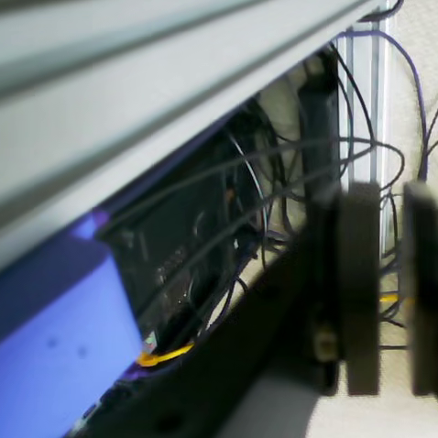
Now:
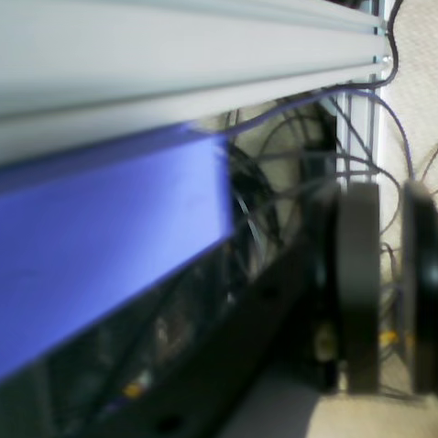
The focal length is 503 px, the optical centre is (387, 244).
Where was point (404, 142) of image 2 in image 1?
[414, 77]
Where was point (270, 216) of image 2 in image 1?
[275, 162]
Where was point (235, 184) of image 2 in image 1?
[233, 125]
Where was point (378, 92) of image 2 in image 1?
[383, 24]
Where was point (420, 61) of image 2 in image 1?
out of view
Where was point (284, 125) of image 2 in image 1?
hidden
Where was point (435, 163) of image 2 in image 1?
out of view
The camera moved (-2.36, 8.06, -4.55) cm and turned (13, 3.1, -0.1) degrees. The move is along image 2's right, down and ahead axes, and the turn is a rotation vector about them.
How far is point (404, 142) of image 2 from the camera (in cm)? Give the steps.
Same point in image 1: (414, 77)
Lens distortion: small
Without the rotation = (414, 77) rotated by (-13, -3.1, 0.1) degrees = (386, 197)
Parallax in y = 197 - 142 = 55 px
Pixels from centre = 197 - 244 = -47 px
Depth = (focal length * move down - pixels from centre * move ahead) / parallax = (503 * 8.06 - (-47) * (-4.55)) / 55 = (4054.18 - 213.85) / 55 = 3840.33 / 55 = 69.8 cm
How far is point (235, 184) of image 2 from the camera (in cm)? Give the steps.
Same point in image 1: (233, 125)
Lens distortion: small
Without the rotation = (233, 125) rotated by (-13, -3.1, 0.1) degrees = (207, 240)
Parallax in y = 240 - 184 = 56 px
Pixels from centre = 240 - 244 = -4 px
Depth = (focal length * move down - pixels from centre * move ahead) / parallax = (503 * 8.06 - (-4) * (-4.55)) / 56 = (4054.18 - 18.2) / 56 = 4035.98 / 56 = 72.1 cm
